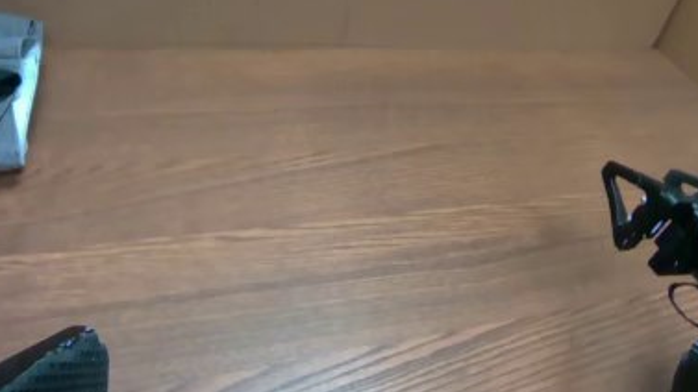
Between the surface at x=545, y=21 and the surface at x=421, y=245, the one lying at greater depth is the surface at x=545, y=21.
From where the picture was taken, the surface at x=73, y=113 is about 75.9 cm away.
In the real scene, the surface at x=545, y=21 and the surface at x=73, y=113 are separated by 78.4 cm, point to point.
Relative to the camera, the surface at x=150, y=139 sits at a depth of 74.8 cm.
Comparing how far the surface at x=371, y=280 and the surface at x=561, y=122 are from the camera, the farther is the surface at x=561, y=122.
